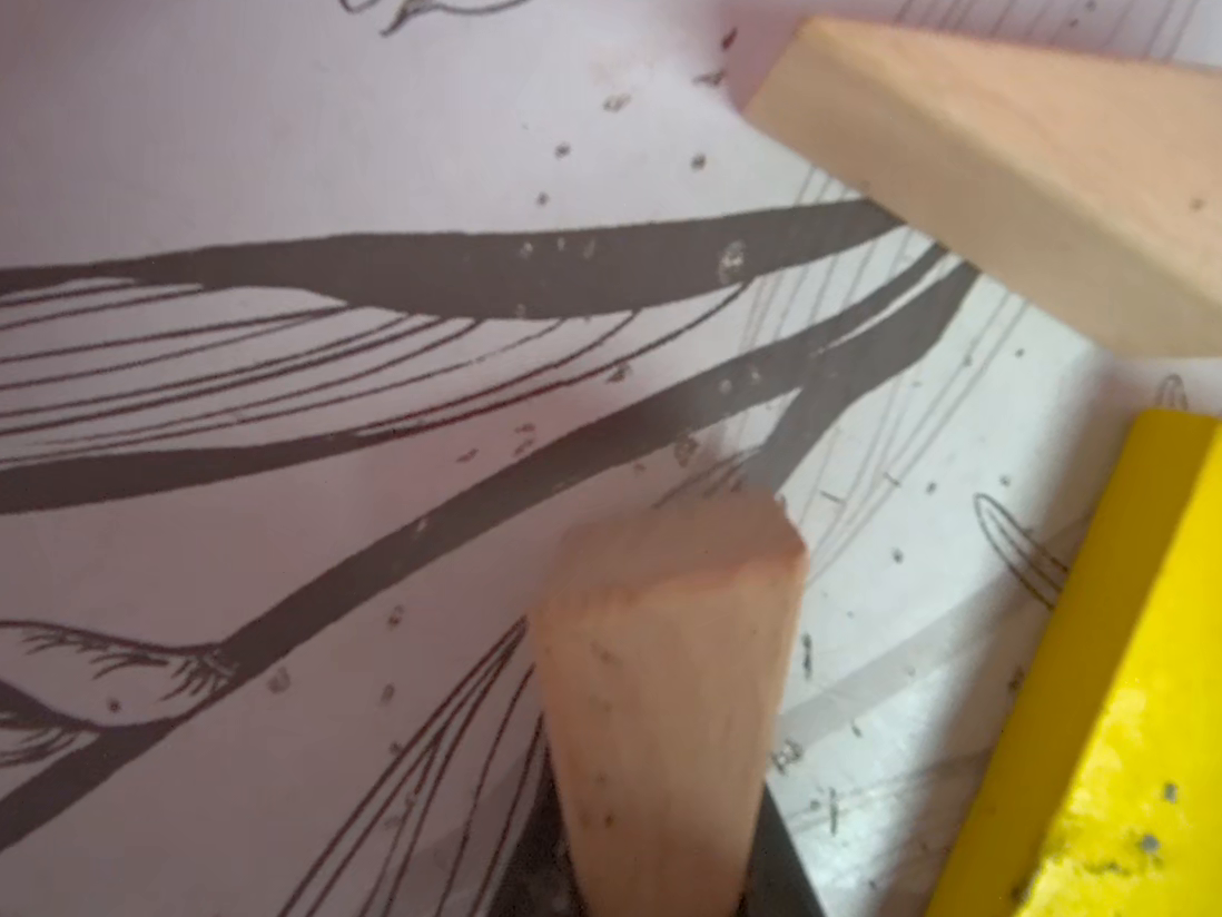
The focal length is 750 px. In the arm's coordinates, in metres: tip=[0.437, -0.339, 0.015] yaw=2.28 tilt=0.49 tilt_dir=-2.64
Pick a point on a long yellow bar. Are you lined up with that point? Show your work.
Long yellow bar: at (1129, 832)
Going straight down, the gripper lands at: (659, 797)
Offset right in the image ≈ 0.054 m
Offset up in the image ≈ -0.002 m
Image right, in the arm's axes = (cos(yaw), sin(yaw)) = (cos(2.28), sin(2.28)) = (-0.651, 0.759)
Image up, in the arm's axes = (-sin(yaw), cos(yaw)) = (-0.759, -0.651)
Move = offset right · image right + offset up · image up = 0.054 · (-0.651, 0.759) + (-0.002) · (-0.759, -0.651) = (-0.034, 0.042) m
New position = tip + move = (0.437, -0.339) + (-0.034, 0.042) = (0.403, -0.297) m
Length of the move = √((-0.034)² + 0.042²) = 0.054 m
Lined up (within 0.02 m)? 0.054 ≥ 0.02, so no
